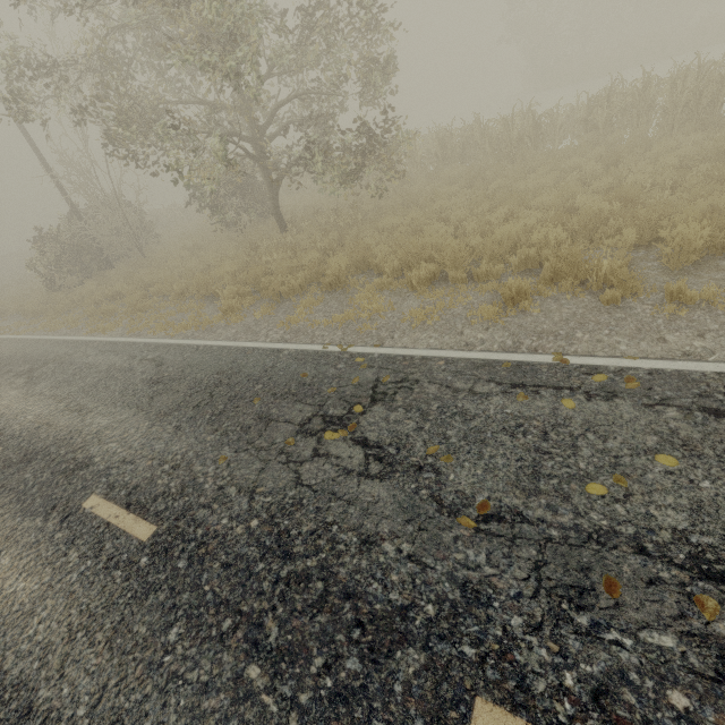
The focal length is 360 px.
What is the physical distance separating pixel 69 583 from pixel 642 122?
17.2 m

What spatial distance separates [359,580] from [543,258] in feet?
20.2

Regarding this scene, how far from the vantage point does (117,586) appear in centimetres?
358

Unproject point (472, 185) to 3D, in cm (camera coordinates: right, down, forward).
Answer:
(378, -607, 1241)

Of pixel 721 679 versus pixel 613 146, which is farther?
pixel 613 146

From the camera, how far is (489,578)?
8.89 ft

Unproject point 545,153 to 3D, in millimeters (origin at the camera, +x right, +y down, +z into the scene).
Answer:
(6104, -6973, 12094)

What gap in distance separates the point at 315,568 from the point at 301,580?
14 centimetres

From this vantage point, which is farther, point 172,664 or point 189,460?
point 189,460

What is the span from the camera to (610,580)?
2.48 metres

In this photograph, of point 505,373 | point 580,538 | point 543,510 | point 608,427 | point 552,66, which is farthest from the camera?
point 552,66

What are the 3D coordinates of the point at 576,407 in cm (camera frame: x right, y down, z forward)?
(224, 47, 379)

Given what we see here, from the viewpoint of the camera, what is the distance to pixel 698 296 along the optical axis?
4707mm

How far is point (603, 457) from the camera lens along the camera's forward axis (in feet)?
10.7

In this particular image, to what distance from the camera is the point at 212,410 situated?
564 cm

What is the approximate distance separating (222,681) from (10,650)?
7.76 feet

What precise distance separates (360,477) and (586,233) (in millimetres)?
6923

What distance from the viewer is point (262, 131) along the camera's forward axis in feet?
40.5

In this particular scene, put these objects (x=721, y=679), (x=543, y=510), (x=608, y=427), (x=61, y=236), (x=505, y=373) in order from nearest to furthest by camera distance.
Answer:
(x=721, y=679) → (x=543, y=510) → (x=608, y=427) → (x=505, y=373) → (x=61, y=236)

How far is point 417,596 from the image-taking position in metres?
2.75

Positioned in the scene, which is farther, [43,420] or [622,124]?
[622,124]

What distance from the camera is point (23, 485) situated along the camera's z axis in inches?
214

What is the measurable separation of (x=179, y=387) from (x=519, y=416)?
18.6 ft
